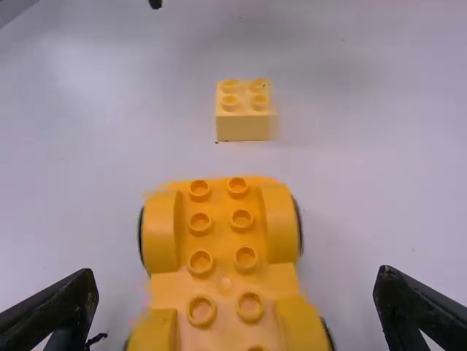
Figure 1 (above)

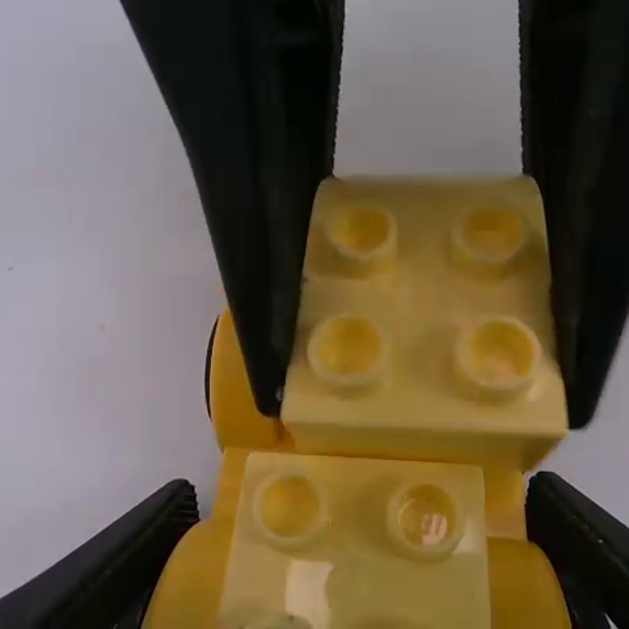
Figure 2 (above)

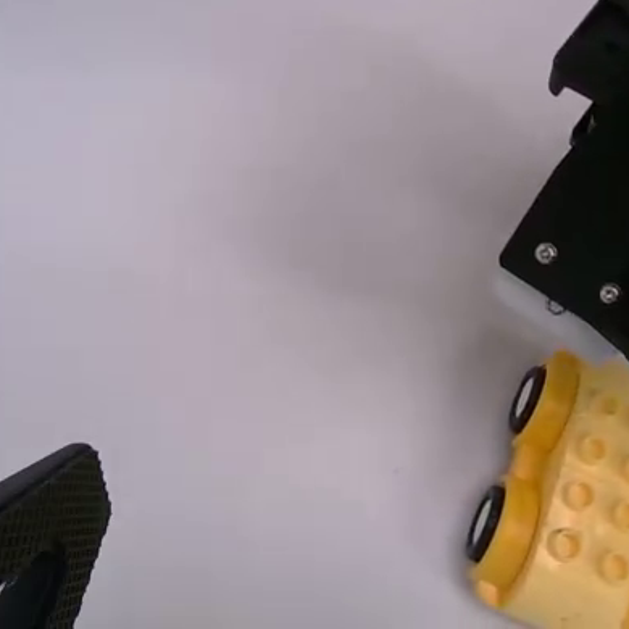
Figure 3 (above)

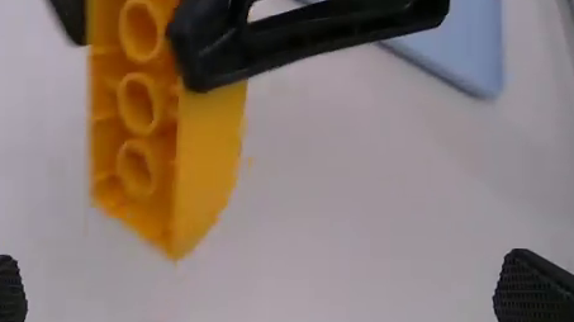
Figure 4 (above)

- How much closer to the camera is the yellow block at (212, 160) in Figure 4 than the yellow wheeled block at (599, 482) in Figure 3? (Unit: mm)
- 112 millimeters
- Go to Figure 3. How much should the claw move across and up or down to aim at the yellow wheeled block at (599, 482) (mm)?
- right by 63 millimeters, down by 88 millimeters
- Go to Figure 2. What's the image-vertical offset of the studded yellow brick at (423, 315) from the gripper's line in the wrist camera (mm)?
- up by 45 millimeters
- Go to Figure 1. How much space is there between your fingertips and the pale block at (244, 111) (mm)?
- 95 millimeters
